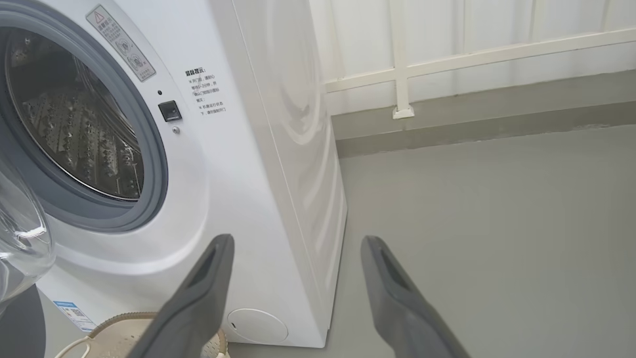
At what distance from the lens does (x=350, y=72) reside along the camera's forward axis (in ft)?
4.222

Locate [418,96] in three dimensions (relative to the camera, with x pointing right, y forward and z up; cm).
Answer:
(39.5, 136.9, 32.5)

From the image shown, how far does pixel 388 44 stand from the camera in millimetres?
1215

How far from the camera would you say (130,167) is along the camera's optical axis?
1.880ft

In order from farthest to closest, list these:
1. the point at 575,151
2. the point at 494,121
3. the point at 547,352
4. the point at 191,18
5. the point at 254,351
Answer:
1. the point at 494,121
2. the point at 575,151
3. the point at 254,351
4. the point at 547,352
5. the point at 191,18

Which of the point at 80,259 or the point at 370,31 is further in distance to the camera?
the point at 370,31

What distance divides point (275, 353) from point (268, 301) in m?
0.162

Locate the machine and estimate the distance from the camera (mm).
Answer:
(235, 120), 350 mm

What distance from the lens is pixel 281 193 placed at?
0.423m

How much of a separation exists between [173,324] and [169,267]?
488mm

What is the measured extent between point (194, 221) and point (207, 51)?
23.7 cm

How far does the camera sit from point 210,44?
316 mm

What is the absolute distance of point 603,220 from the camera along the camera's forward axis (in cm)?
72.5

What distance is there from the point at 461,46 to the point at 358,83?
359mm

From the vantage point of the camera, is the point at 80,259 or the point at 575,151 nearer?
the point at 80,259

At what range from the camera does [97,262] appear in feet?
1.758

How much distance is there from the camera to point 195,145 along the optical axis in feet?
1.285

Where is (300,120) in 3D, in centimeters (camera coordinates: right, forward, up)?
(-2.9, 54.5, 9.5)
